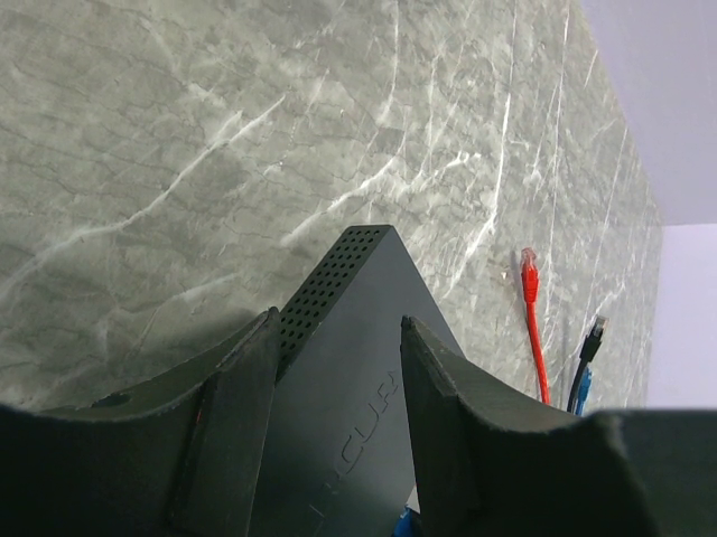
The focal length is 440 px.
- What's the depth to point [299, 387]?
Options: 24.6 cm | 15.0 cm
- 15.0 cm
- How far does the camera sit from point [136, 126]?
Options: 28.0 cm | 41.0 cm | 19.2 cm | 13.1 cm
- 13.1 cm
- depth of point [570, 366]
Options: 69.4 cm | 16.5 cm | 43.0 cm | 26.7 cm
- 43.0 cm
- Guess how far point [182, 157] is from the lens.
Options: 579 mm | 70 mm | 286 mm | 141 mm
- 141 mm
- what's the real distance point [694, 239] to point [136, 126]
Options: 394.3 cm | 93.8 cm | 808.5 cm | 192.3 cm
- 93.8 cm
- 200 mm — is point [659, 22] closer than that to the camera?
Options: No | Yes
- No
